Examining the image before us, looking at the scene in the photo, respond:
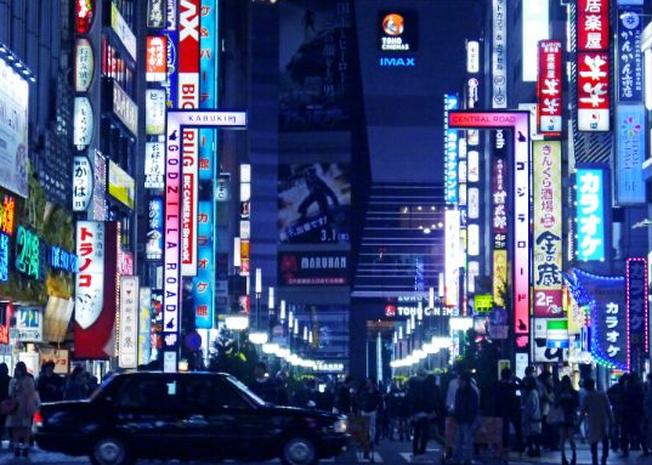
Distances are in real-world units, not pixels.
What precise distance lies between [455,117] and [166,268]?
976 cm

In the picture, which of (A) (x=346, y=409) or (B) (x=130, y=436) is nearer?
(B) (x=130, y=436)

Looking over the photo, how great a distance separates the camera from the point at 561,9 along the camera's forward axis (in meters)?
69.0

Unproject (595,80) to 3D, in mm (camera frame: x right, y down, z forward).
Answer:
(7280, -4099, 44071)

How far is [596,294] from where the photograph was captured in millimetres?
44292

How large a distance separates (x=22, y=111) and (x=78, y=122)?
33.4 feet

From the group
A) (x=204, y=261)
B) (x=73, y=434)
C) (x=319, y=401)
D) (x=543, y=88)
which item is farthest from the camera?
(x=204, y=261)

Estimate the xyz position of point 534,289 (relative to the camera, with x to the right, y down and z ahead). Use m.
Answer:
(6.91, 1.89, 54.08)

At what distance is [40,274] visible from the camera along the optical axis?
47237 mm

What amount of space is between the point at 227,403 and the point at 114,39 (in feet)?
132

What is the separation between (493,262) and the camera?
77982mm

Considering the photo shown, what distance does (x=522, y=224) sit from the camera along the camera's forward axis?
40601 mm

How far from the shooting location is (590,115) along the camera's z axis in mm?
43868

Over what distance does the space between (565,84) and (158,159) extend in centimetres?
1633

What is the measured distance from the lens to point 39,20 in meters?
49.9

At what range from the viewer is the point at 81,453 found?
23819 mm

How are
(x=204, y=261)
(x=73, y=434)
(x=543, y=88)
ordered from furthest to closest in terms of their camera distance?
(x=204, y=261) > (x=543, y=88) > (x=73, y=434)

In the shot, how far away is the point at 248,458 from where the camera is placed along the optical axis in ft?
79.1

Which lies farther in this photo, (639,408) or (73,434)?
(639,408)

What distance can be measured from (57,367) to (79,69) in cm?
959

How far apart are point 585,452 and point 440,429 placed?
458 cm

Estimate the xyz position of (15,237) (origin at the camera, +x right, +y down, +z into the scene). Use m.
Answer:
(-8.10, 0.13, 42.59)

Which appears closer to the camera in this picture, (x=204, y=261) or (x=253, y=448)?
(x=253, y=448)
